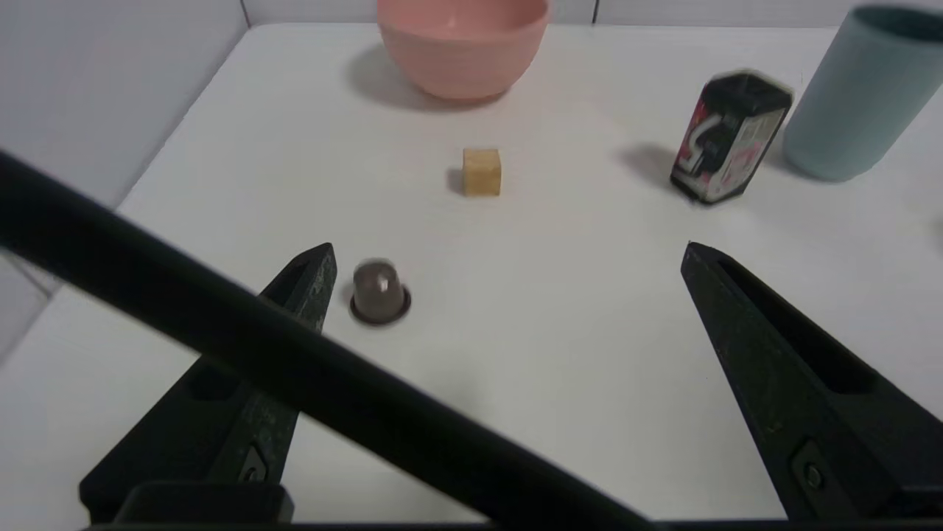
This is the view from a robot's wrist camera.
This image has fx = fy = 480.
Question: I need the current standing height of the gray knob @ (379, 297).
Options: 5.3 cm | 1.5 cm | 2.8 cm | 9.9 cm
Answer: 2.8 cm

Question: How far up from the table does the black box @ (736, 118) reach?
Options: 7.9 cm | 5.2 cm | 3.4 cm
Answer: 7.9 cm

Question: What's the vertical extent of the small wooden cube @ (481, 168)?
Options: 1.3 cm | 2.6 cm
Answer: 2.6 cm

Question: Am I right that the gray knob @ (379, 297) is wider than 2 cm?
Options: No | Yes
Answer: Yes

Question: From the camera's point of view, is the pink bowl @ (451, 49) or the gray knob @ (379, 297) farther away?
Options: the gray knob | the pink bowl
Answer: the pink bowl

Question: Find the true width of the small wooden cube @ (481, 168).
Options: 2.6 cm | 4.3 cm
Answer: 2.6 cm

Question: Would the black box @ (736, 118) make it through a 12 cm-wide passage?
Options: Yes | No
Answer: Yes

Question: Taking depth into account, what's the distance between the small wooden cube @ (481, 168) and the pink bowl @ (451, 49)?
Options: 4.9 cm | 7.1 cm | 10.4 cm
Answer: 10.4 cm

